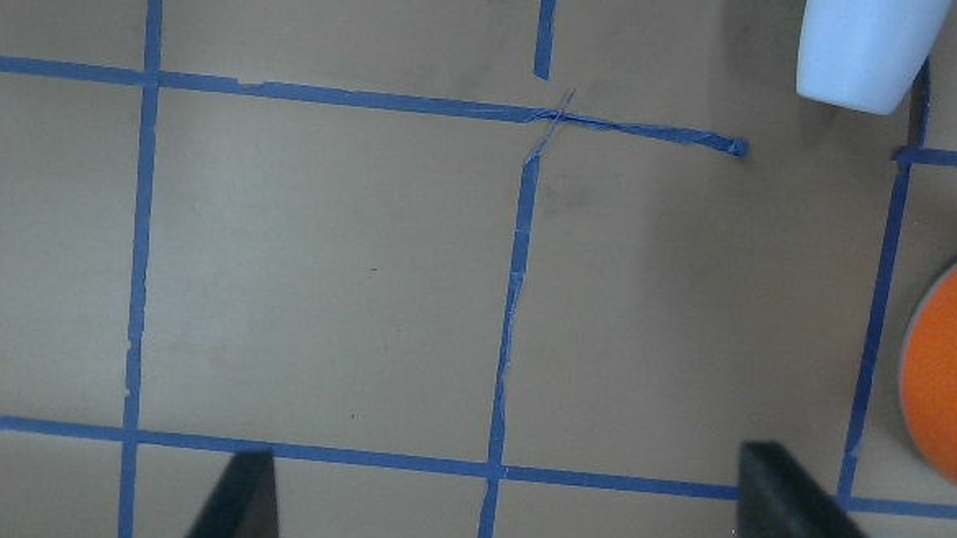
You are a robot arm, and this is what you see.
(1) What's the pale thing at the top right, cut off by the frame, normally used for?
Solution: Holding drinks, if it's a cup
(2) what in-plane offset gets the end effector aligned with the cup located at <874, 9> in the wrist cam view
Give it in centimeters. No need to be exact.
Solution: 22 cm right / 13 cm up
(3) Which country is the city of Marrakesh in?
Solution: Morocco
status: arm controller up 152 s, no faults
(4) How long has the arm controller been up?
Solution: 152 s
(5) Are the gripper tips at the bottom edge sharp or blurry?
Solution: Blurry, out of focus
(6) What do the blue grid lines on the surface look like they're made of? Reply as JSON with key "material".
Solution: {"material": "adhesive tape"}
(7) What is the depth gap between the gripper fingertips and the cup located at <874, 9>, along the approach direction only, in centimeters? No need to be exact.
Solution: 27 cm
